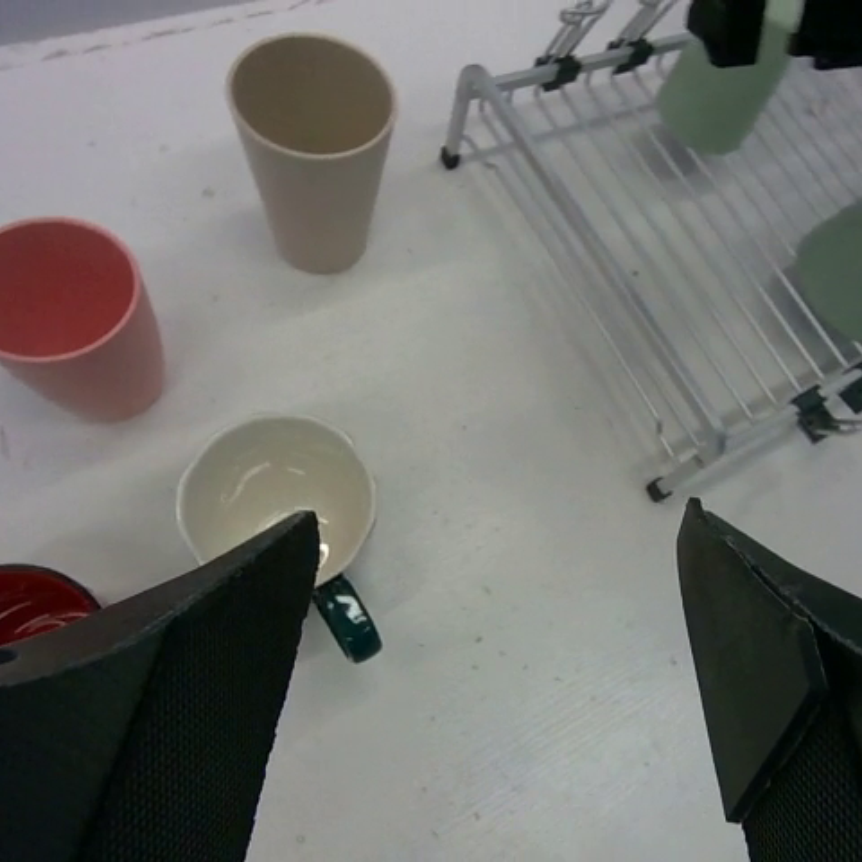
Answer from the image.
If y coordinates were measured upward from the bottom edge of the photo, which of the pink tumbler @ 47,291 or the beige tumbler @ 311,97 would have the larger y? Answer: the beige tumbler
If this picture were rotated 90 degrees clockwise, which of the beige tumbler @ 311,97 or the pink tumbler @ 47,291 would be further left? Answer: the pink tumbler
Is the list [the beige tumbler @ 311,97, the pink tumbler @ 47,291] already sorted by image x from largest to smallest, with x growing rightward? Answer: yes
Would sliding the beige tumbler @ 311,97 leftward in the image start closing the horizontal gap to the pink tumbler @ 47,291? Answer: yes
